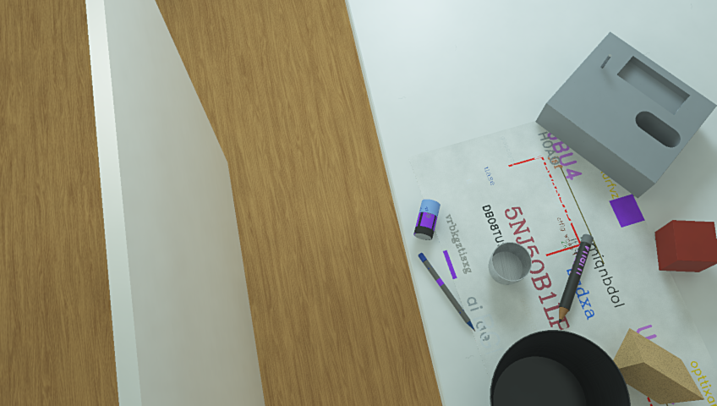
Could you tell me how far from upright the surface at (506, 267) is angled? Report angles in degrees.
90 degrees.
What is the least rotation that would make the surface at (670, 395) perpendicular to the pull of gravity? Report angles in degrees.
90 degrees.
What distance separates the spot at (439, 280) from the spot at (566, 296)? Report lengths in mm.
166 mm.
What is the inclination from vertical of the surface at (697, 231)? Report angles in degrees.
90 degrees.
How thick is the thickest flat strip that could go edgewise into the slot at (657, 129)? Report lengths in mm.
30 mm.
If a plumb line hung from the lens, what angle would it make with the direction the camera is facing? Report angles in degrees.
20 degrees.
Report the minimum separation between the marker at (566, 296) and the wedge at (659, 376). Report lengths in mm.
77 mm.
